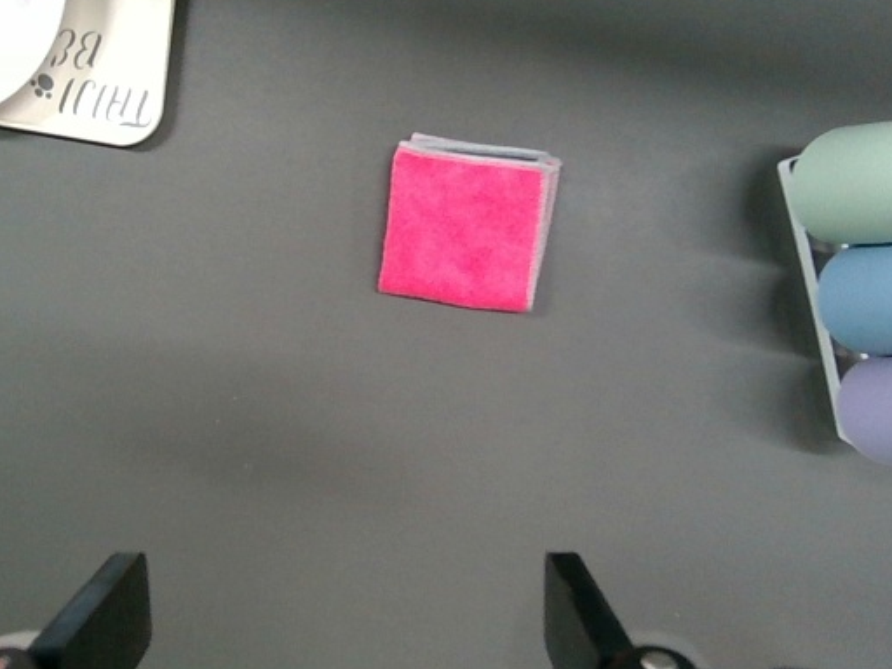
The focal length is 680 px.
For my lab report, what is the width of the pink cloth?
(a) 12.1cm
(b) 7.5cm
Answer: (a) 12.1cm
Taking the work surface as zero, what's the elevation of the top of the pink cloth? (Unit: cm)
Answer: 1.7cm
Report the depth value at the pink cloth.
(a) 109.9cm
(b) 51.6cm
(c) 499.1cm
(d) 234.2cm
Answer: (b) 51.6cm
